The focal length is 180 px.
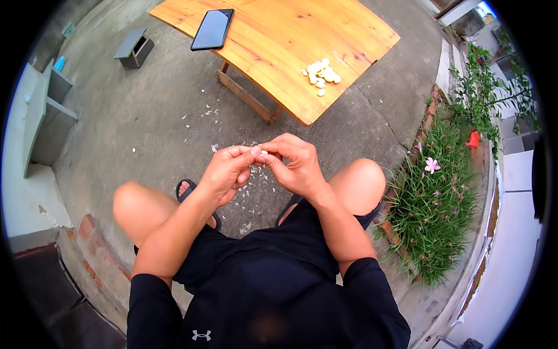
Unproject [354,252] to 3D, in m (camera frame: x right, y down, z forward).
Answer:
(0.173, 0.161, 0.337)

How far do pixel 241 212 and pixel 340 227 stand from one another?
1.778ft

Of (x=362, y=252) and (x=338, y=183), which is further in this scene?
(x=338, y=183)

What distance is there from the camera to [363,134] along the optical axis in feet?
2.97

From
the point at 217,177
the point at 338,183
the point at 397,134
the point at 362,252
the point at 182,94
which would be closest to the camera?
the point at 217,177

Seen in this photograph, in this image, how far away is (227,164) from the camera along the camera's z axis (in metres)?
0.30

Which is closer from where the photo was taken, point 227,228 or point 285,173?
point 285,173

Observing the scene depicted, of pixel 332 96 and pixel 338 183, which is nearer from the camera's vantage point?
pixel 332 96

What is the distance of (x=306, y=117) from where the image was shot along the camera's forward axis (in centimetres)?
31.5

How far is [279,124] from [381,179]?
1.859 feet

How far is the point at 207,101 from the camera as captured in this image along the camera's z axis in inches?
31.07

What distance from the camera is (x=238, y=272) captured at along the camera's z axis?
0.33m

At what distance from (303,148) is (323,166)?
60.0 cm

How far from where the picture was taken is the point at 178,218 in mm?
282

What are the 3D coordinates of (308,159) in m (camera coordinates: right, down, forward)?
(0.058, -0.032, 0.296)

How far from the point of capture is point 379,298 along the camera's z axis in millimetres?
230

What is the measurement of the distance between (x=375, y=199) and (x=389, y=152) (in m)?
0.73

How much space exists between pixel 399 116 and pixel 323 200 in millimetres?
1114

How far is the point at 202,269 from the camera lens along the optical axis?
0.39m

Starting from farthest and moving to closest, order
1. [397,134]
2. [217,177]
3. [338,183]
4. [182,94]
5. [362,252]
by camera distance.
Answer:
[397,134] → [182,94] → [338,183] → [362,252] → [217,177]

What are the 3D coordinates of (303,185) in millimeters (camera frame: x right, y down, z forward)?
(50, 12, 307)

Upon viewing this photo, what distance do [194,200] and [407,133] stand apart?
1301mm

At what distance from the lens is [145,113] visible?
28.33 inches
